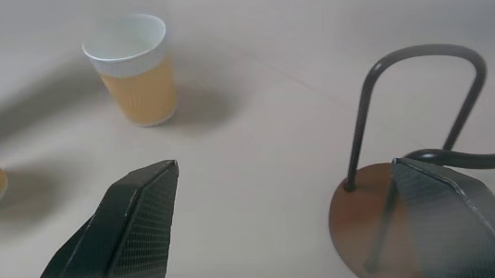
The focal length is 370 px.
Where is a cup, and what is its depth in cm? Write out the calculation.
Pixel: (141, 42)
Endpoints: (108, 88), (167, 51)
Apparent size = sqrt((167 - 108)**2 + (88 - 51)**2) = 70 px
Physical size ~ 6.3 cm
Distance from the camera = focal length * physical size / apparent size = 370 * 6.3 / 70 = 33.3 cm
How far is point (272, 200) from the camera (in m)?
0.288
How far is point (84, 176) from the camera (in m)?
0.321
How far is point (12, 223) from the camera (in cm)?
29.4
